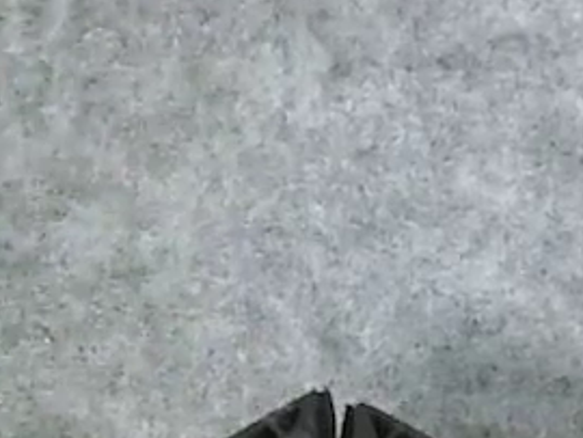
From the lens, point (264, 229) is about 17.1 centimetres away.
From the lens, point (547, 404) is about 15.1 centimetres away.
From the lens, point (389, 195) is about 16.8 centimetres away.
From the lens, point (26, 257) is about 17.7 centimetres away.
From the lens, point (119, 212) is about 17.7 centimetres away.
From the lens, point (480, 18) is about 17.6 centimetres away.
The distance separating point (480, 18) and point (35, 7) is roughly 8.4 centimetres.
